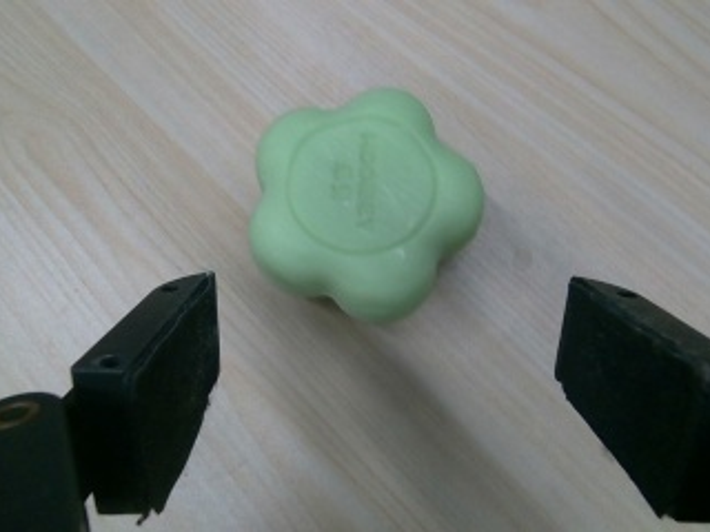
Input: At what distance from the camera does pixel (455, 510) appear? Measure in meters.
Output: 0.141 m.
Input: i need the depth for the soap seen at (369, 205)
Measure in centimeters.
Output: 12.4 cm.
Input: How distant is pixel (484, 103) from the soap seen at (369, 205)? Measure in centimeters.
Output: 7.5 cm.
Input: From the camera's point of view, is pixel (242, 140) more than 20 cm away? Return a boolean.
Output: False
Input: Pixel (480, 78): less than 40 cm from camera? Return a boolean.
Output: True
